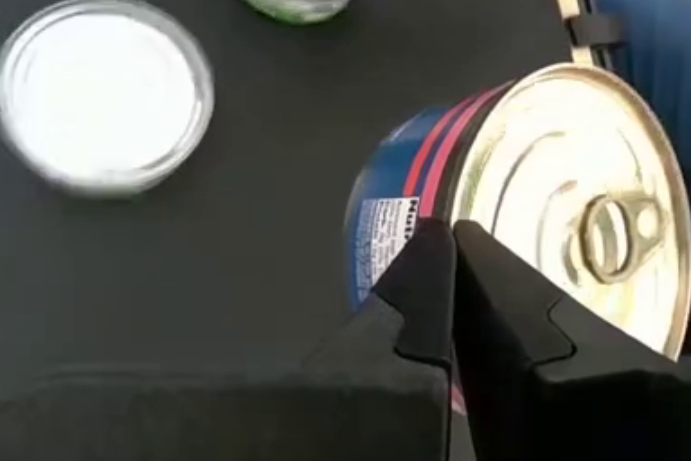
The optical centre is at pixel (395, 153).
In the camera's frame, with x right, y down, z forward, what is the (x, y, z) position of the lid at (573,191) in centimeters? (4.1, 0.9, 13.5)
